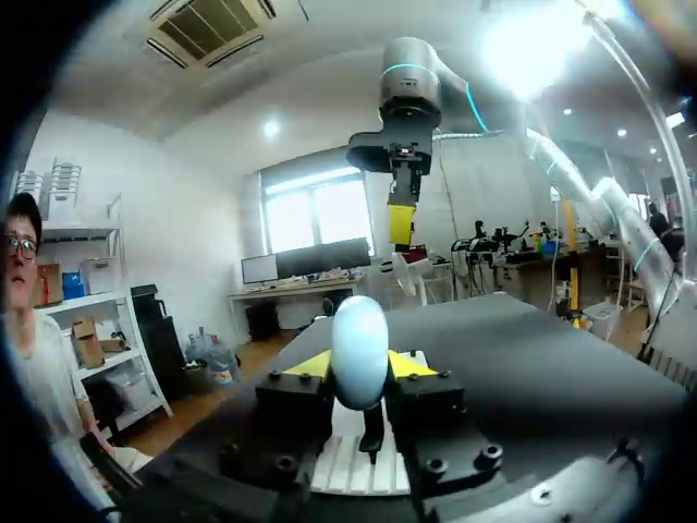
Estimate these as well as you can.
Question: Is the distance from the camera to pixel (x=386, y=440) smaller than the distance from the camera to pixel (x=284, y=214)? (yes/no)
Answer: Yes.

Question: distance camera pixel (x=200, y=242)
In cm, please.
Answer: 224 cm.

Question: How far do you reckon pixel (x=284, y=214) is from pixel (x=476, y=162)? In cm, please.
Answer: 277 cm.

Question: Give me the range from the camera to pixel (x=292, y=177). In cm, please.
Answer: 303 cm.

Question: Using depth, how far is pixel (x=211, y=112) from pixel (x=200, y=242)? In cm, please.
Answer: 148 cm.

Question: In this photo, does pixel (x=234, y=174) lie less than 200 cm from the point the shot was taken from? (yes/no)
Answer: No.

